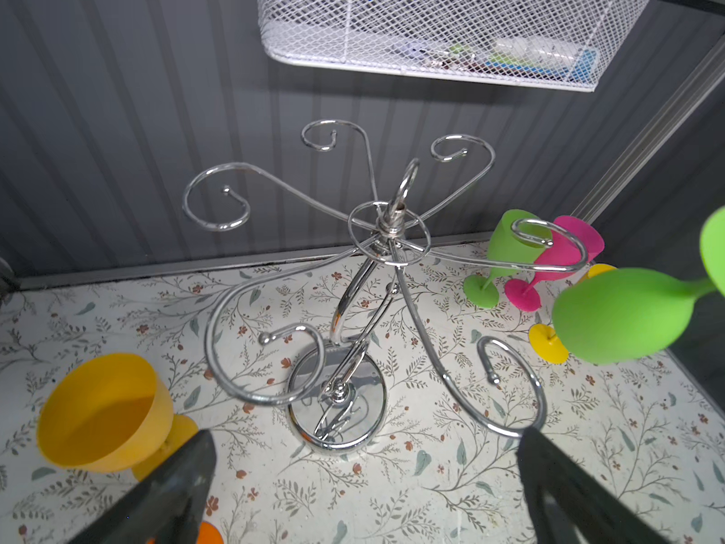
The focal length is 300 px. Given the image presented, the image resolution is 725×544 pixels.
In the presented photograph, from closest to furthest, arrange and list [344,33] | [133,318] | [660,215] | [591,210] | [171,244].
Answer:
1. [344,33]
2. [133,318]
3. [171,244]
4. [660,215]
5. [591,210]

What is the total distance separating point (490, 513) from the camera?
392mm

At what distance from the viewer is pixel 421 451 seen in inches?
16.69

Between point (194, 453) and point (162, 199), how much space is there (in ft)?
1.606

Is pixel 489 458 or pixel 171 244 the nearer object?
pixel 489 458

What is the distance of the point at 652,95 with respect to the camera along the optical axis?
575mm

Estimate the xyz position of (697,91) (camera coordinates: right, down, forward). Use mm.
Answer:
(623, -315, 561)

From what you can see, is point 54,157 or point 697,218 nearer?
point 54,157

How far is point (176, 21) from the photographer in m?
0.326

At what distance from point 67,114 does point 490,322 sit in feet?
2.218

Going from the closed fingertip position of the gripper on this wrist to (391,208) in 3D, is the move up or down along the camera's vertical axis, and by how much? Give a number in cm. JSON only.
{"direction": "up", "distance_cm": 8.8}

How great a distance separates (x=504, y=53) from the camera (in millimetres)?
344

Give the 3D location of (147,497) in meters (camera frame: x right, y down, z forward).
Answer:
(-0.048, 0.047, 0.068)

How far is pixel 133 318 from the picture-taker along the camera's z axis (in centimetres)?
47.0

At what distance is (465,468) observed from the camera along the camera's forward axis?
420 millimetres

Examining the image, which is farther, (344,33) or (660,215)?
(660,215)

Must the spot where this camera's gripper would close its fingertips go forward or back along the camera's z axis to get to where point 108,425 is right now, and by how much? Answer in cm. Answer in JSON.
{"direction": "forward", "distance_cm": 20.3}

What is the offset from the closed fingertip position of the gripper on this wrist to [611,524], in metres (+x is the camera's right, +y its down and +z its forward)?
(0.050, -0.004, -0.033)

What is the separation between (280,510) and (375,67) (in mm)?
462

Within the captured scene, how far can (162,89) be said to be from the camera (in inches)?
14.42

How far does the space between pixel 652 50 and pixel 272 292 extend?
74.4 centimetres

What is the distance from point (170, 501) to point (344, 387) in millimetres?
369

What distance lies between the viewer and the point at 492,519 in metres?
0.389

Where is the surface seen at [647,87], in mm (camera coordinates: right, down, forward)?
(526, -319, 557)

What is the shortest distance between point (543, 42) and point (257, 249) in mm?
530

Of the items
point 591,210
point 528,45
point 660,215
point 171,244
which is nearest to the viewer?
point 528,45

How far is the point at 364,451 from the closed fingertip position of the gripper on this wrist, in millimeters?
365
